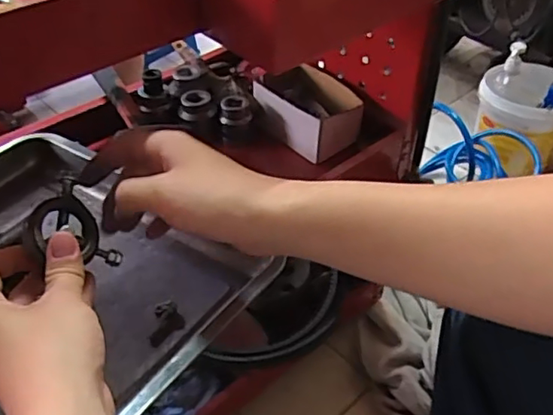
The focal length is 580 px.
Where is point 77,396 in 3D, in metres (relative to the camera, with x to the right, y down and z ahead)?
(-0.098, 0.093, 0.279)

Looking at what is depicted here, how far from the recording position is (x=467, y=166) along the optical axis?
49.46 inches

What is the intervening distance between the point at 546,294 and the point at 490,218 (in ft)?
0.17

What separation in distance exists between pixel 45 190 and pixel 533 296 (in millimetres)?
542

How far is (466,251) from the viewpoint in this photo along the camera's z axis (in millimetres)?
349

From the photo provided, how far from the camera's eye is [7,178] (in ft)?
2.13

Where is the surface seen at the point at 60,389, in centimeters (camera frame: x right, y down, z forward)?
(-10.6, 8.8, 27.7)

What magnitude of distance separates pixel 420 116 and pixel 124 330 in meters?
0.46

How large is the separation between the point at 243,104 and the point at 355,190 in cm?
44.4

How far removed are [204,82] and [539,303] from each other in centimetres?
62.4

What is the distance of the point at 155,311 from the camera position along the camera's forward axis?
52.6 cm

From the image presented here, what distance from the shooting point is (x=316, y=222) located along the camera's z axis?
366 mm

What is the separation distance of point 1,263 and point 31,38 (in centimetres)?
14.1

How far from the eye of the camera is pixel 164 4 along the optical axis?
0.38m

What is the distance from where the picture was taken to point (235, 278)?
562 millimetres

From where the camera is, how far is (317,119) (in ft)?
2.43

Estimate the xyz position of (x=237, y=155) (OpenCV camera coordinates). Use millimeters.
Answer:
(-58, -74, 816)

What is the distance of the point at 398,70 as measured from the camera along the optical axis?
0.75 m
